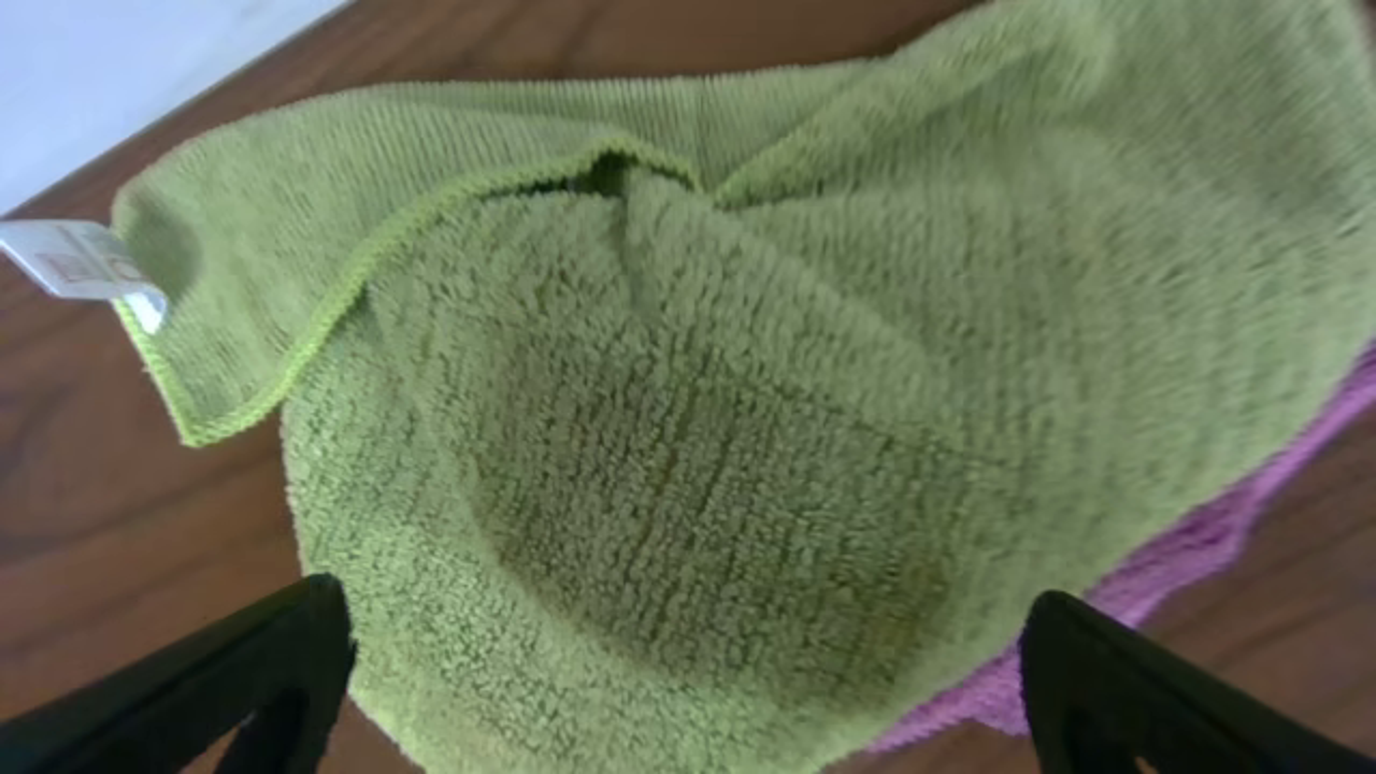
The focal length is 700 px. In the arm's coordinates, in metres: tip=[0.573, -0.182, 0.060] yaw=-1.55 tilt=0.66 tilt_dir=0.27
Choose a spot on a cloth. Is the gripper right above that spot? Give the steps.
Cloth: pixel (762, 362)
Spot straight below the gripper: (703, 622)
Offset right in the image: about 0.011 m
Offset up in the image: about 0.042 m
Image right, in the arm's axes = (cos(yaw), sin(yaw)) = (cos(-1.55), sin(-1.55)) = (0.021, -1.000)
Image up, in the arm's axes = (-sin(yaw), cos(yaw)) = (1.000, 0.021)
Move = offset right * image right + offset up * image up = 0.011 * (0.021, -1.000) + 0.042 * (1.000, 0.021) = (0.042, -0.010) m
New position = tip + move = (0.573, -0.182) + (0.042, -0.010) = (0.615, -0.192) m
Length of the move = sqrt(0.042^2 + (-0.010)^2) = 0.043 m
Lined up (within 0.02 m)? 0.043 >= 0.02, so no
